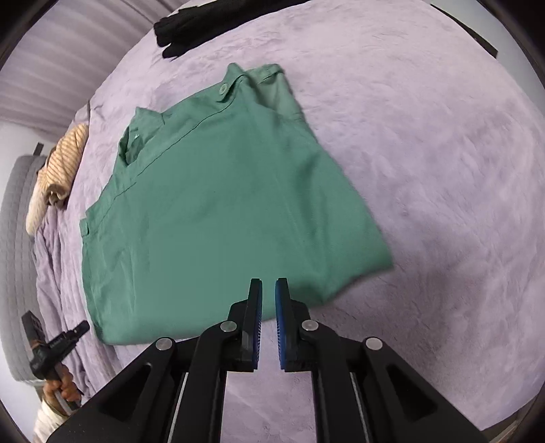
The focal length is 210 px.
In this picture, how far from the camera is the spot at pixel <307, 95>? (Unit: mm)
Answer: Approximately 180 mm
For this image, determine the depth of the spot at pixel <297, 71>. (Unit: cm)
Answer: Approximately 18.7 cm
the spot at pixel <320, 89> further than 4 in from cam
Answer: Yes
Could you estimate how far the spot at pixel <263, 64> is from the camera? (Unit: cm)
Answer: Approximately 21.0 cm
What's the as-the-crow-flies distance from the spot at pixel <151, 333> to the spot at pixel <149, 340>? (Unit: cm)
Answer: Approximately 1.4 cm
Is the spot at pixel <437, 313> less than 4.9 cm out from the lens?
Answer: No
